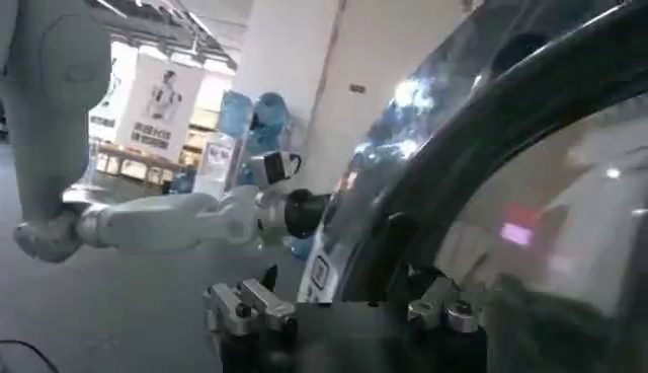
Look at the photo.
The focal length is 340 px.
Tell which is farther away: the point at [284, 232] or the point at [428, 331].
Answer:
The point at [284, 232].
Please tell me the depth of the point at [429, 329] as seen from the camera.
Answer:
5.3 inches.
What's the range from the camera to the point at [236, 235]?
Answer:
17.6 inches.
What's the depth to the point at [282, 212]?
Answer:
17.1 inches.
